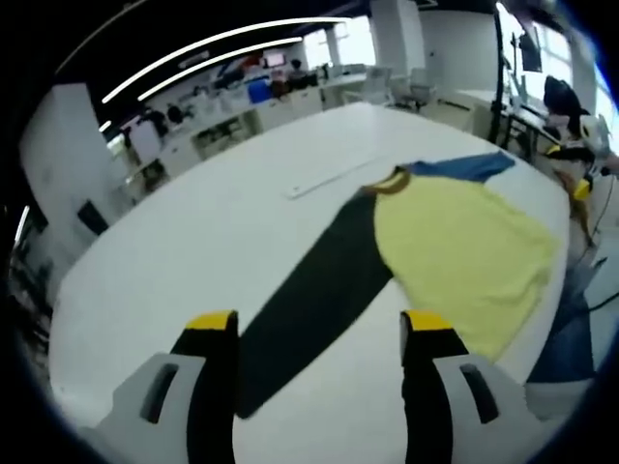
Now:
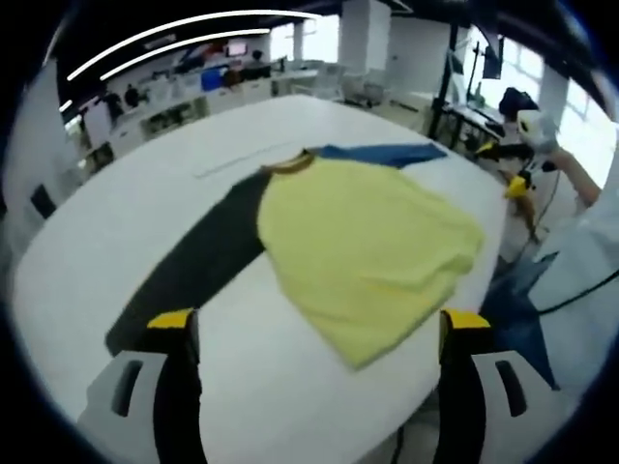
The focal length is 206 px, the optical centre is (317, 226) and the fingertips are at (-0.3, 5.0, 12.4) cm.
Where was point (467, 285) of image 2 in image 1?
[547, 295]
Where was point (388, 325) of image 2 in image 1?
[496, 337]
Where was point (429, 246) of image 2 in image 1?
[521, 262]
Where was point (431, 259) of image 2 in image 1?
[523, 273]
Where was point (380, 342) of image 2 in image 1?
[491, 351]
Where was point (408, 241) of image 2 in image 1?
[506, 258]
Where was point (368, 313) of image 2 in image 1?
[484, 328]
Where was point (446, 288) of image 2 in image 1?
[533, 300]
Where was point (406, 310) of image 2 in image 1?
[508, 322]
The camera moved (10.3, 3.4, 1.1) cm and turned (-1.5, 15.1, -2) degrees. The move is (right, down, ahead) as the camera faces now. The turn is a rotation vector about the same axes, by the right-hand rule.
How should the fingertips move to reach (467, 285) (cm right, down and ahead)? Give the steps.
Same point in image 1: (547, 295)
Lens distortion: too large to triangulate
Depth by eye ~ 24.0 cm
Right of the camera ~ 22.8 cm
Down from the camera ~ 9.0 cm
From the fingertips = (right, down, depth) - fingertips = (22.8, 9.0, 24.0) - (-0.3, 5.0, 12.4) = (23.1, 4.0, 11.6) cm
Would closing now pinch that exact spot? no
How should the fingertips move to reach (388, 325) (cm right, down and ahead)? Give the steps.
Same point in image 1: (496, 337)
Lens distortion: too large to triangulate
Depth by eye ~ 20.8 cm
Right of the camera ~ 8.2 cm
Down from the camera ~ 11.5 cm
From the fingertips = (right, down, depth) - fingertips = (8.2, 11.5, 20.8) - (-0.3, 5.0, 12.4) = (8.5, 6.5, 8.4) cm
Would closing now pinch that exact spot? no
